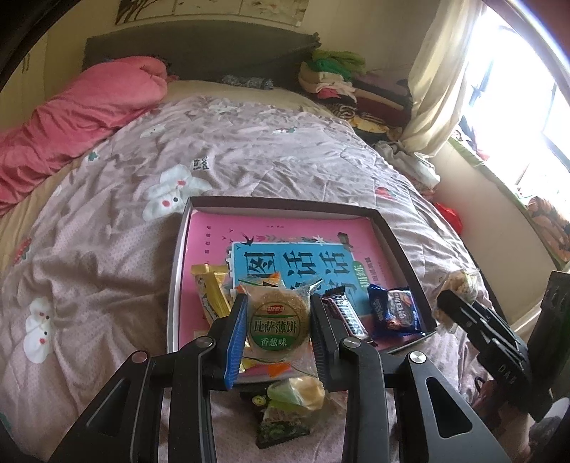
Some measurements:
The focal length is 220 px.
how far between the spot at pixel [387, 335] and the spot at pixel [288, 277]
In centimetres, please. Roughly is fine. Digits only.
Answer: 14
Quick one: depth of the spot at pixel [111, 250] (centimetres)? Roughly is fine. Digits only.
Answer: 19
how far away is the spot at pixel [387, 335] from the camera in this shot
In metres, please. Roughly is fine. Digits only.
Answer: 0.22
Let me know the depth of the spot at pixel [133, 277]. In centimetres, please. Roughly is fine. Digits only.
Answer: 19
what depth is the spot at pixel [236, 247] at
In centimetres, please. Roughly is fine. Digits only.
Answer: 27
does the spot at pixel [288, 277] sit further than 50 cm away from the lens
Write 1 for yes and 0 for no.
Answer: 0
